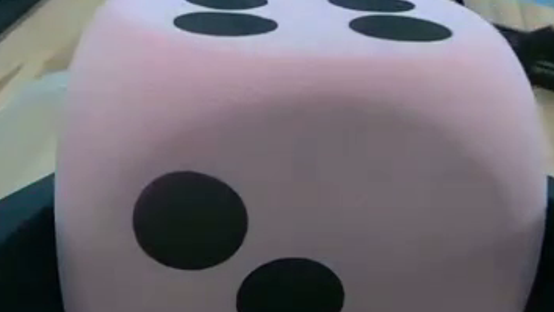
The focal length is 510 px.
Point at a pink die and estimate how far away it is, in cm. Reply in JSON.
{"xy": [299, 199], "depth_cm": 6.8}
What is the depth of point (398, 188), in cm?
6.9
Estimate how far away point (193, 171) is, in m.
0.068
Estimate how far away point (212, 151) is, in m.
0.067
